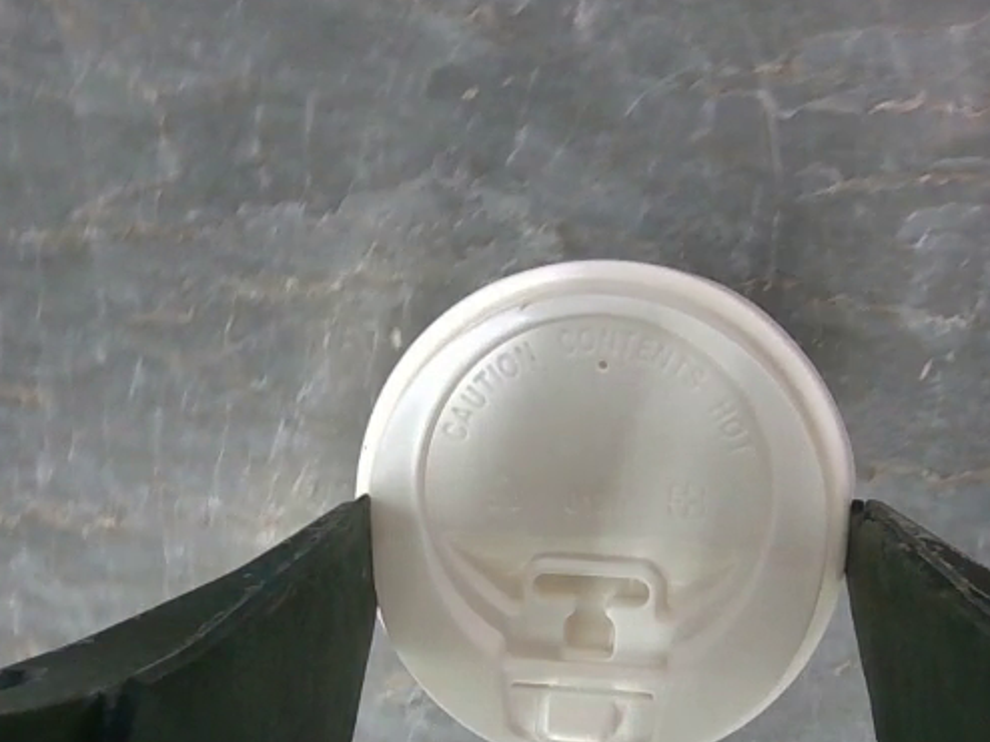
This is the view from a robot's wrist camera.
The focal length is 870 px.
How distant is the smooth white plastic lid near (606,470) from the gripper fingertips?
Close to 1.1 cm.
